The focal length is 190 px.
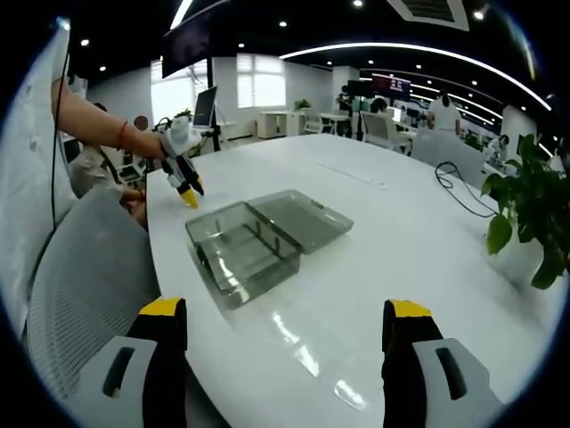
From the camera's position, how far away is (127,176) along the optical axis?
68.32 inches

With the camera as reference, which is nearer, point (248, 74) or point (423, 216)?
point (423, 216)

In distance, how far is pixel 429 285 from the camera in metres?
0.217

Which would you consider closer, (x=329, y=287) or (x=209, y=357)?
(x=209, y=357)

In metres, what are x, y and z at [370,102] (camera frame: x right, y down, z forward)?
(1.681, -2.309, 2.971)

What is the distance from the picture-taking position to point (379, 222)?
35.9 centimetres

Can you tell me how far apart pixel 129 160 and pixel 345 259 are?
8.916 feet

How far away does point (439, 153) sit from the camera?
0.746 m

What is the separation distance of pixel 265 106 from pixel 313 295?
18.835 ft

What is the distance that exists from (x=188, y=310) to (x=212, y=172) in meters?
0.511

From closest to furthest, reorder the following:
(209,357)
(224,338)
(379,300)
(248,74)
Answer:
1. (209,357)
2. (224,338)
3. (379,300)
4. (248,74)

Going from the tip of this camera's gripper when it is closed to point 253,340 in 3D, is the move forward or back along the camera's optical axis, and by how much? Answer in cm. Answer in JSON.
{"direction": "forward", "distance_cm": 5.1}

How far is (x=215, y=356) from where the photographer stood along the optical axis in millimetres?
155

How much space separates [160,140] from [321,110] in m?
6.799

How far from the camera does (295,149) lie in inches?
33.29

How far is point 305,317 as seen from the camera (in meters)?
0.201

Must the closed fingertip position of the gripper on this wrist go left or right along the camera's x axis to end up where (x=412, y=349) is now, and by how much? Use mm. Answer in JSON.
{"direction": "right", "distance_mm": 50}

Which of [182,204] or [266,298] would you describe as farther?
[182,204]

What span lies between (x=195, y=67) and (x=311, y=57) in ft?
11.509

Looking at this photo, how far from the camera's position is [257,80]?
4.314 meters

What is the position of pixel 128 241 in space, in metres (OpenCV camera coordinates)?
(-0.288, 0.043, 0.255)

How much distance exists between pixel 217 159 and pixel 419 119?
264.44 inches

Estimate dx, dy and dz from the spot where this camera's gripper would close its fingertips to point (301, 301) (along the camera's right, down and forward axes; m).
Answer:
(0.016, 0.045, 0.096)

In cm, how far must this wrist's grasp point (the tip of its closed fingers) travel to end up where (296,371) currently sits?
9.8

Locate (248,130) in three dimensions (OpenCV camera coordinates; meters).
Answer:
(-1.056, -2.491, 4.913)

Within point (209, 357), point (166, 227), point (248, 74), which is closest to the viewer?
point (209, 357)

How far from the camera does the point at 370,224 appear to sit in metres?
0.355
